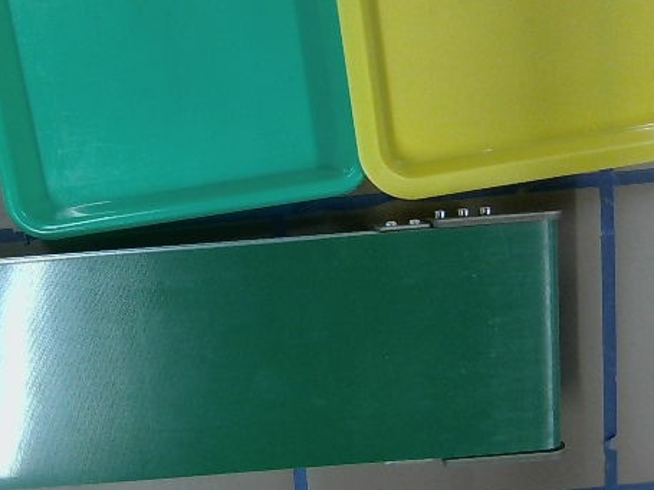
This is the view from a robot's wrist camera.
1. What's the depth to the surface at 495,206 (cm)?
48.7 centimetres or so.
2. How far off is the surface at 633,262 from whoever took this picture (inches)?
Looks like 19.6 inches.
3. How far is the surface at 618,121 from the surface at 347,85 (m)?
It's about 0.192 metres.
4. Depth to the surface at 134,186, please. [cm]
Around 46.8 centimetres.
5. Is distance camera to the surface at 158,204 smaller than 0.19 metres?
No.
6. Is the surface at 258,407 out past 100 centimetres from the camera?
No.
